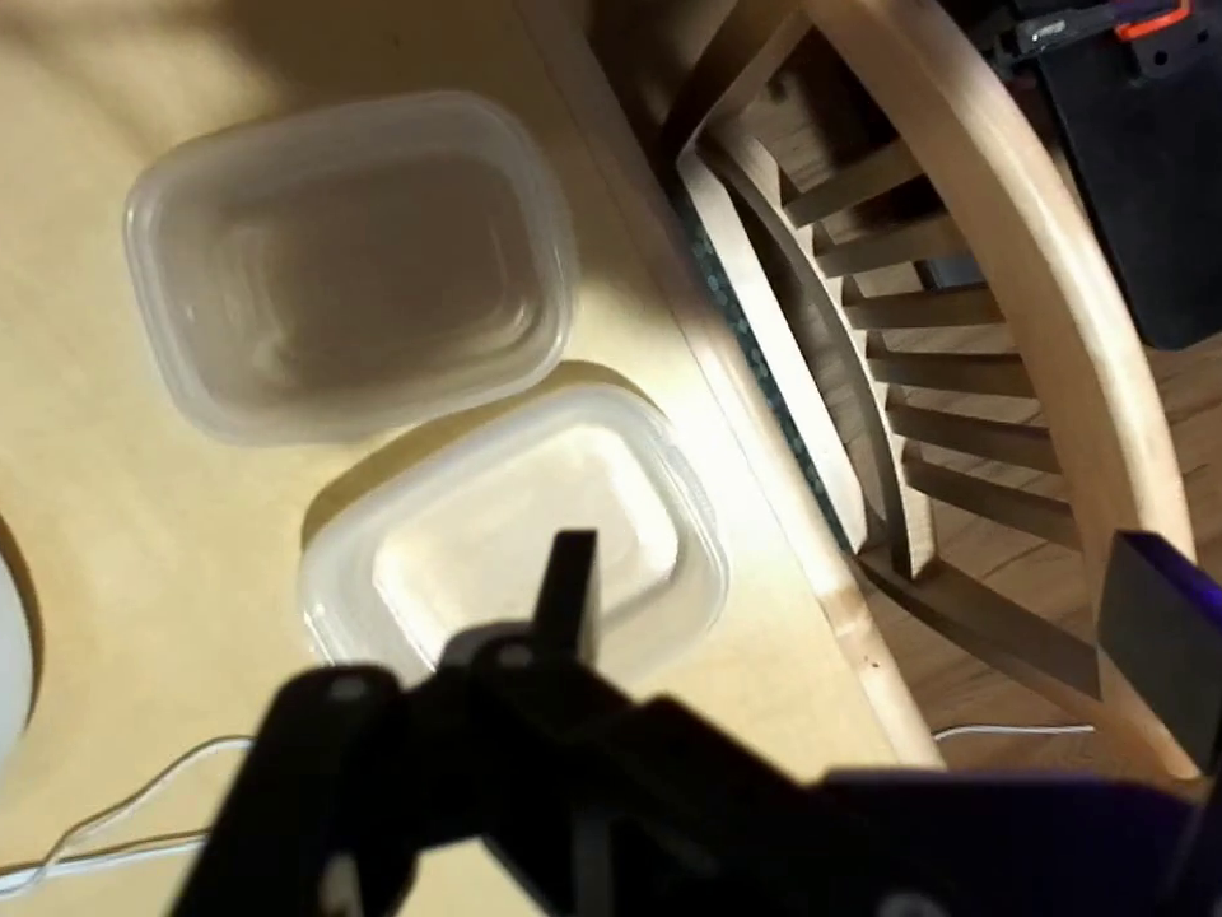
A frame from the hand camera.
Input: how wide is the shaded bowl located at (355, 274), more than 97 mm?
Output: Yes
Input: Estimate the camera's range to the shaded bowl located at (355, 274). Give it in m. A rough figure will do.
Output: 0.52 m
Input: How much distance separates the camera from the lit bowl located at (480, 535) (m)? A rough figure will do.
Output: 0.55 m
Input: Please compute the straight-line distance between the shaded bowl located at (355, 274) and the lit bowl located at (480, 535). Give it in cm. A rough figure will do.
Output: 16 cm
